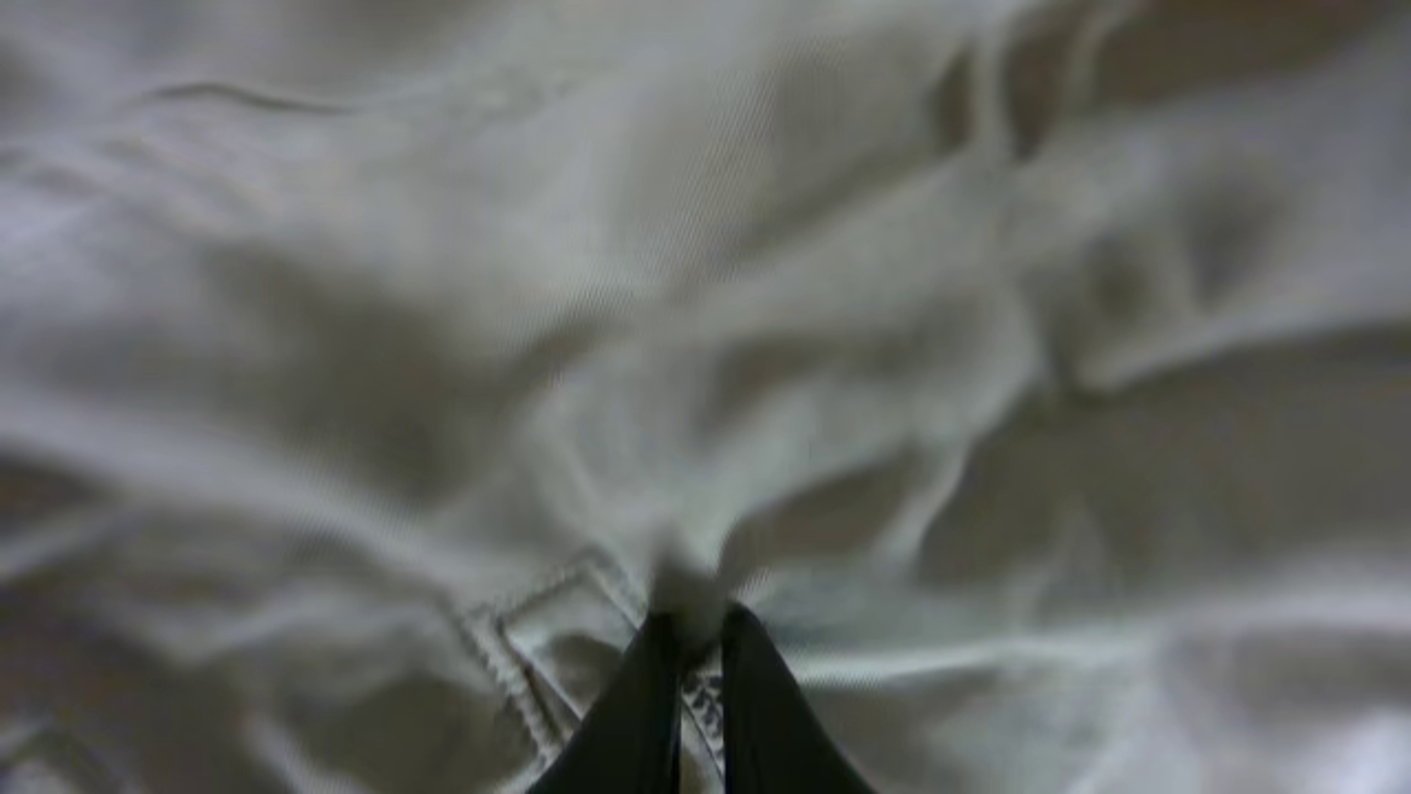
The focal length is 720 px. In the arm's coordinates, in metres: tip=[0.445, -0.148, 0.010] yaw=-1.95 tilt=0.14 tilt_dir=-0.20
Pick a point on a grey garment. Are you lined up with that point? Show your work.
Grey garment: pixel (556, 316)
Going straight down, the gripper lands at: (702, 615)
Gap right in the image ~ -0.020 m
Gap up in the image ~ 0.042 m
Image right, in the arm's axes = (cos(yaw), sin(yaw)) = (cos(-1.95), sin(-1.95)) = (-0.370, -0.929)
Image up, in the arm's axes = (-sin(yaw), cos(yaw)) = (0.929, -0.370)
Move = gap right * image right + gap up * image up = -0.020 * (-0.370, -0.929) + 0.042 * (0.929, -0.370) = (0.046, 0.003) m
New position = tip + move = (0.445, -0.148) + (0.046, 0.003) = (0.491, -0.145) m
Distance to move = sqrt(0.046**2 + 0.003**2) = 0.046 m
Lined up (within 0.02 m)? 0.046 >= 0.02, so no
